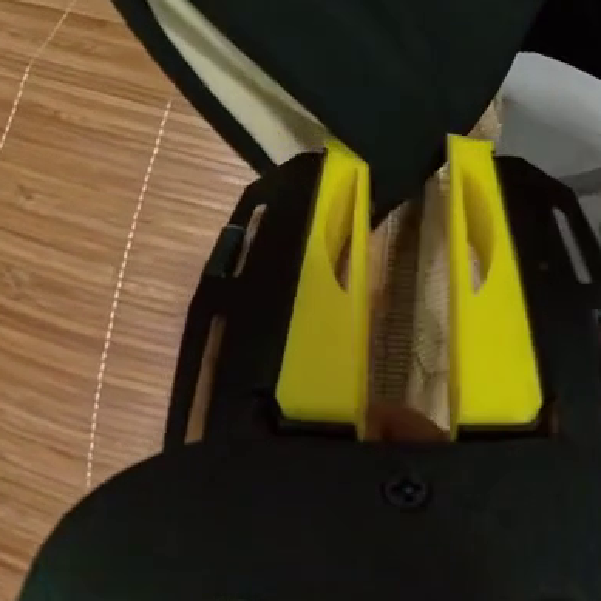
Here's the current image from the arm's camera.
| farther-by pixel (232, 88) vs pixel (485, 419) | 10.4cm |
| farther-by pixel (158, 88) vs pixel (326, 414) | 10.3cm |
| estimated depth of pixel (25, 169) | 16.6cm |
| pixel (129, 229) distance from pixel (158, 88) | 6.3cm |
| measured depth of pixel (399, 383) | 18.4cm |
